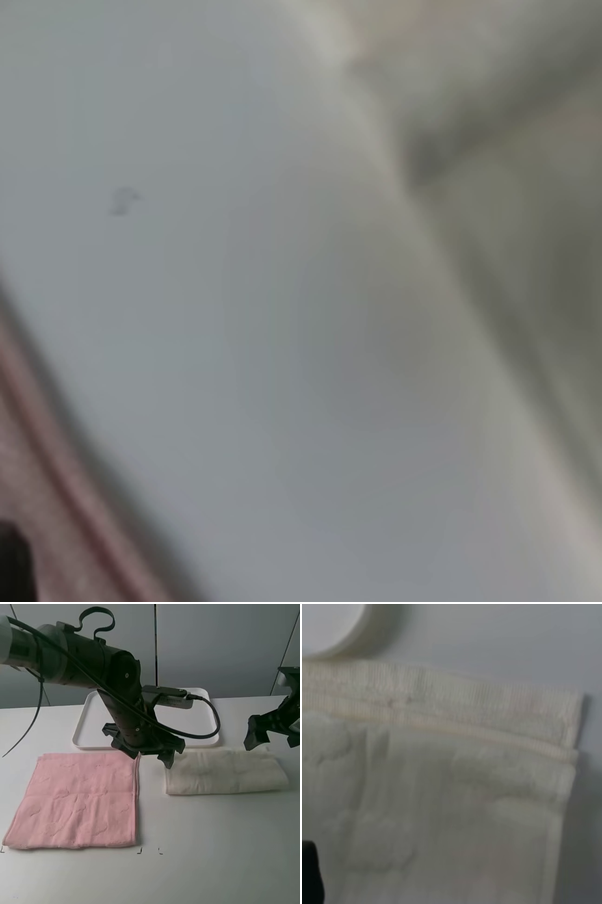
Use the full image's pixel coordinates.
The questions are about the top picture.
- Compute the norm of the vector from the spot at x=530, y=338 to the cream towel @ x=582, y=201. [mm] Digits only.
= 23
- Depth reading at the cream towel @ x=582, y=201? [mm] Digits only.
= 175
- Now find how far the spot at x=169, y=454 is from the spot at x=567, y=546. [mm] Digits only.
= 65
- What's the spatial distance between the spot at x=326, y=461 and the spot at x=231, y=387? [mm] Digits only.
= 19
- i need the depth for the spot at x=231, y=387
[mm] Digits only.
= 173
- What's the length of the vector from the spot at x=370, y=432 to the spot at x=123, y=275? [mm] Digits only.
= 45
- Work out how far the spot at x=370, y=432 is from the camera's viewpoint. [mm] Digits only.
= 176
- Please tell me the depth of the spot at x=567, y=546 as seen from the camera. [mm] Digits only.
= 181
